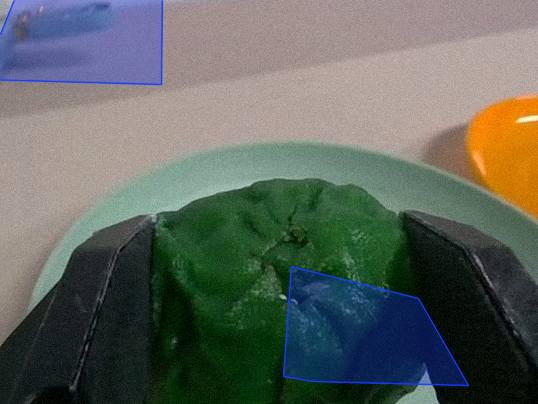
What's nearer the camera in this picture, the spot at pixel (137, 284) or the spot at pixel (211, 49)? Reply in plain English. The spot at pixel (137, 284).
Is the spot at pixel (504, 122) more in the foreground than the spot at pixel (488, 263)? No
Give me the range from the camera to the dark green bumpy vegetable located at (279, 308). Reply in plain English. Roughly 82mm from the viewpoint.
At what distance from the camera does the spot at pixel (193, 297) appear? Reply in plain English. 84mm or so.
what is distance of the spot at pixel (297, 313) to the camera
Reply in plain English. The camera is 83mm from the spot at pixel (297, 313).
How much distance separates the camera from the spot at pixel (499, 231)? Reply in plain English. Around 218mm.
